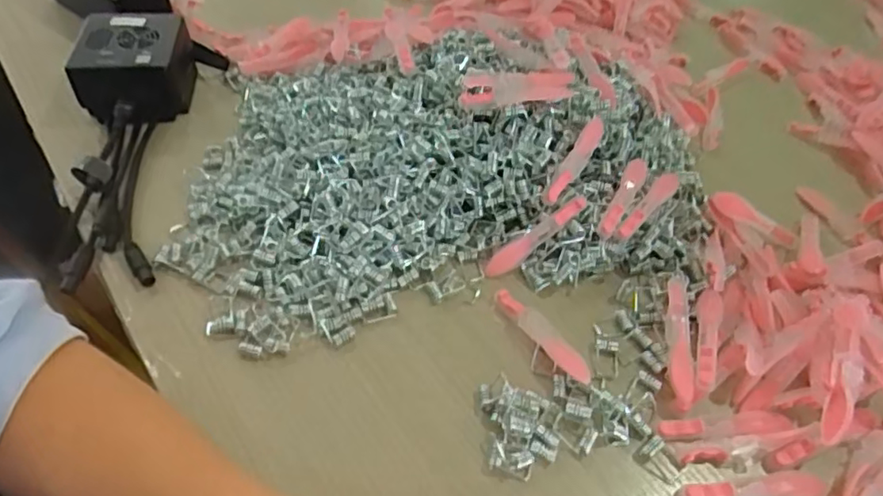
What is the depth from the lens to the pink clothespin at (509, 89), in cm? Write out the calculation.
Opposite edges: (461, 94), (571, 93)
Physical size across the view ≈ 7.8 cm
Size in the image = √((571 − 461)² + (94 − 93)²) = 110 px
Focal length ≈ 600 px
Depth = focal length × physical size / size in the image = 600 × 7.8 / 110 = 42.5 cm
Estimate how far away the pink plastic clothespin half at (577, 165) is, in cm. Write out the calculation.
Opposite edges: (601, 119), (548, 203)
Physical size across the view ≈ 6.8 cm
Size in the image = √((601 − 548)² + (203 − 119)²) = 99 px
Depth = focal length × physical size / size in the image = 600 × 6.8 / 99 = 41.2 cm
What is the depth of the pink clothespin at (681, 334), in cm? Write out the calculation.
Opposite edges: (676, 274), (683, 410)
Physical size across the view ≈ 8.1 cm
Size in the image = √((683 − 676)² + (410 − 274)²) = 136 px
Depth = focal length × physical size / size in the image = 600 × 8.1 / 136 = 35.7 cm
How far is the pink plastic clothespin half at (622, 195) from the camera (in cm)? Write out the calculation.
Opposite edges: (642, 160), (604, 236)
Physical size across the view ≈ 5.8 cm
Size in the image = √((642 − 604)² + (236 − 160)²) = 85 px
Depth = focal length × physical size / size in the image = 600 × 5.8 / 85 = 40.9 cm
